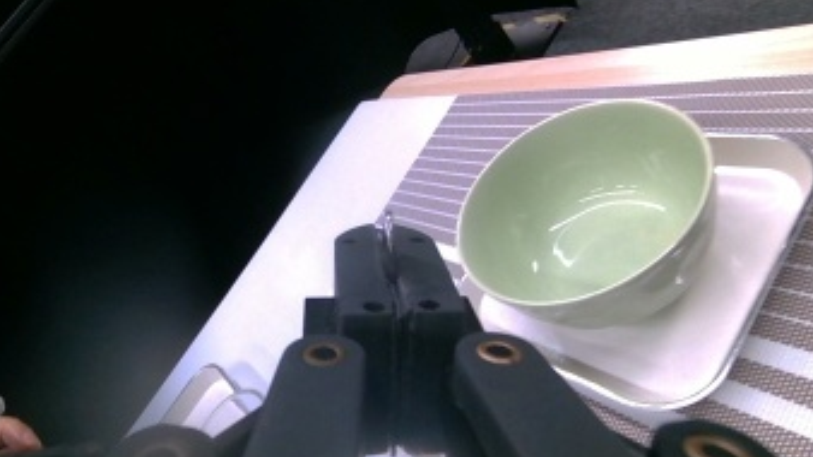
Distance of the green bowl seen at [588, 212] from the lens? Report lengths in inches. 11.7 inches.
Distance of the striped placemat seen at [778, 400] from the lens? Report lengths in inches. 8.2 inches.
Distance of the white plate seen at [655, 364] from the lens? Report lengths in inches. 9.6 inches.
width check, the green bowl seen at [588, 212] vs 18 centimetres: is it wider No.
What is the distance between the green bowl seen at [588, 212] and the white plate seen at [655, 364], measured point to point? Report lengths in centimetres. 9.1 centimetres.
